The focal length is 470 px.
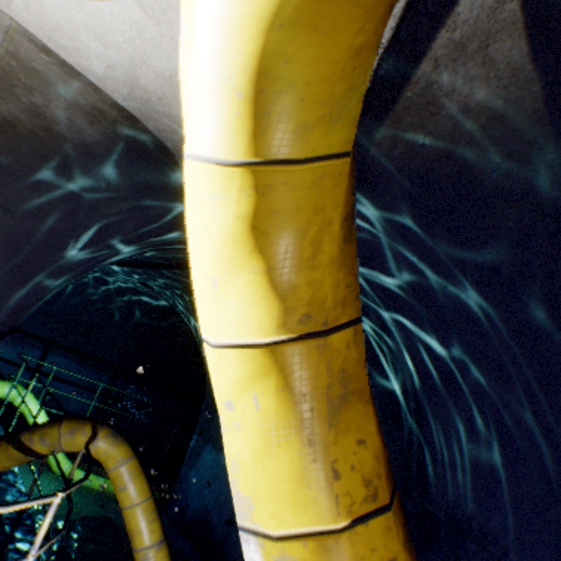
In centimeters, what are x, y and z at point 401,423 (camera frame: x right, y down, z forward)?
(116, 142, 488)

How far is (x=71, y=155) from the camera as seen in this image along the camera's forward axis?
10.2ft

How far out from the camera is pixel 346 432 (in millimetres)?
1124

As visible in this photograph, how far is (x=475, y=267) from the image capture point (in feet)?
7.88

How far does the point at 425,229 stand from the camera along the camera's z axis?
8.43ft

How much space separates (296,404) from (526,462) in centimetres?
215

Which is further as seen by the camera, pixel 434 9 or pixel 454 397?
pixel 454 397

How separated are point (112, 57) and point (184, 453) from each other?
1358 centimetres

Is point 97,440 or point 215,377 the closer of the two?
point 215,377

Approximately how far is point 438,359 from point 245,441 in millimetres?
2765

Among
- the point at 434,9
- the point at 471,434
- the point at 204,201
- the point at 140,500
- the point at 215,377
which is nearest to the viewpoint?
the point at 204,201

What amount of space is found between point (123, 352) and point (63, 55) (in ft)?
38.1

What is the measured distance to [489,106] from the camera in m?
1.69

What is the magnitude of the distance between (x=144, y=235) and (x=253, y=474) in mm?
3578

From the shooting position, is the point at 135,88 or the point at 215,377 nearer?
the point at 215,377

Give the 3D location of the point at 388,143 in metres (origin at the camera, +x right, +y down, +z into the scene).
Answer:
(0.46, -0.60, 2.20)

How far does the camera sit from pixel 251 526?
114cm

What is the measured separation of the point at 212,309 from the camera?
1.13 meters

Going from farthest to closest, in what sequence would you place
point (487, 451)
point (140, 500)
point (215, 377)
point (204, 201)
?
point (140, 500)
point (487, 451)
point (215, 377)
point (204, 201)

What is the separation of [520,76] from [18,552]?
592cm

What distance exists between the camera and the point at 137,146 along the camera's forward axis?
3.09m

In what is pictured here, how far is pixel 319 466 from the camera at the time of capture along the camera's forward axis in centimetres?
108

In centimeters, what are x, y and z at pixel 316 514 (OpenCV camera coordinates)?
(8, 52, 107)
